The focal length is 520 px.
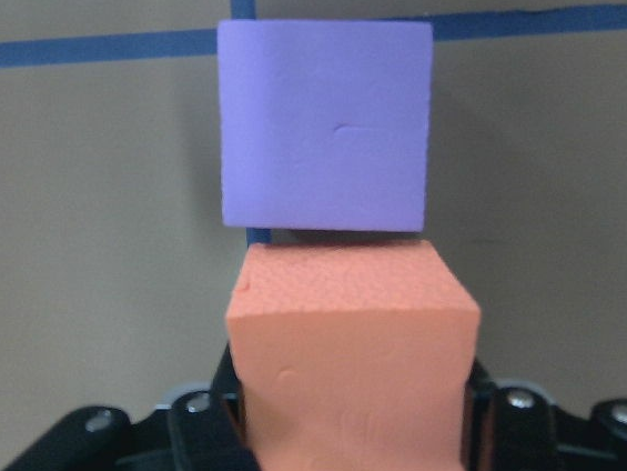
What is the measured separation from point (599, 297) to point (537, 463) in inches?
6.35

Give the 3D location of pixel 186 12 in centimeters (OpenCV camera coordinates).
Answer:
(-4.9, -8.6, 19.9)

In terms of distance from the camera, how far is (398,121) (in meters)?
0.145

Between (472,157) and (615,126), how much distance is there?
57 mm

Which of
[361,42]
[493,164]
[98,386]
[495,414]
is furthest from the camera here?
[98,386]

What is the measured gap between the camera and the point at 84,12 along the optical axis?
200mm

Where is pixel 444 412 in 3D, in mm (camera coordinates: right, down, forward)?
(31, 42, 125)

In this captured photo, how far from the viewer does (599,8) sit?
0.195 meters

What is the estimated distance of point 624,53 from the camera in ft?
0.653

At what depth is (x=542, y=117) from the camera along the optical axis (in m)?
0.204

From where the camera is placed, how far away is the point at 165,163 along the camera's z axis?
21.2cm

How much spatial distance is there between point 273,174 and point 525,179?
0.115 m

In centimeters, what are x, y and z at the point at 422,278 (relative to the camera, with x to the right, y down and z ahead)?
(2.8, 1.1, 13.4)

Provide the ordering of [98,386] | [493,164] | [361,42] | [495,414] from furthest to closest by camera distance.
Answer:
1. [98,386]
2. [493,164]
3. [361,42]
4. [495,414]

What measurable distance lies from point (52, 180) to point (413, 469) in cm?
17.8

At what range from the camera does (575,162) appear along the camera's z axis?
208mm

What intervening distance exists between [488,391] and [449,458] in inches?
0.94

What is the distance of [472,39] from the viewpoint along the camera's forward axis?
199 mm

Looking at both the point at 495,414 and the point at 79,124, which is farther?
the point at 79,124

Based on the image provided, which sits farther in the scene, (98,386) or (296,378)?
(98,386)

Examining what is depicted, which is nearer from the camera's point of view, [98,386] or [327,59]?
[327,59]

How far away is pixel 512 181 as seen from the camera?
210 millimetres
